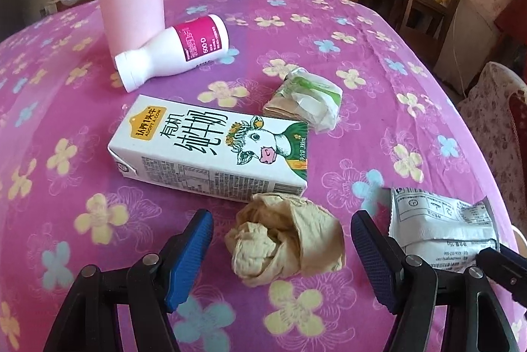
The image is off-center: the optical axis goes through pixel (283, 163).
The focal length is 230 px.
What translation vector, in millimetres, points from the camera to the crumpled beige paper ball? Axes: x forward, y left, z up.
(99, -2, -36)

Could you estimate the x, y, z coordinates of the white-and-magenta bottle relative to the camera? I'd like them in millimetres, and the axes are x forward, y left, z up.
(177, 94, 93)

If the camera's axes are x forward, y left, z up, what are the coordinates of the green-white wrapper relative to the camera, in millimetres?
(159, -18, 40)

